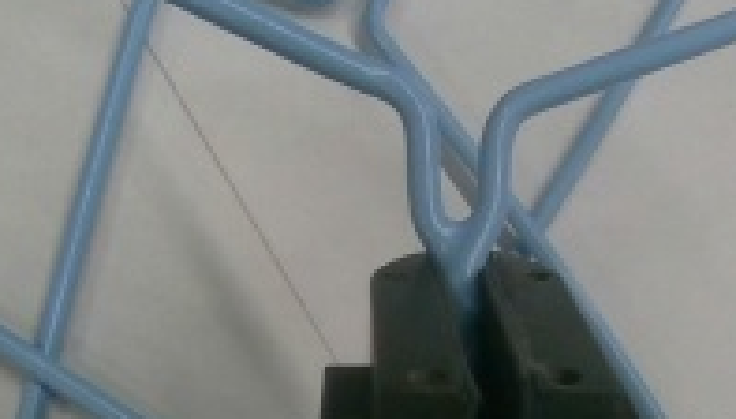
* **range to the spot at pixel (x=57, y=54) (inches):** 6.7
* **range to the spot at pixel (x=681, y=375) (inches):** 7.0
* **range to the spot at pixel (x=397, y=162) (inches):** 7.0
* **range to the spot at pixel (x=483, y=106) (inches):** 7.4
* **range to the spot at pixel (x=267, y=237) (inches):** 6.6
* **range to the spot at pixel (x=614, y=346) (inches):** 6.9
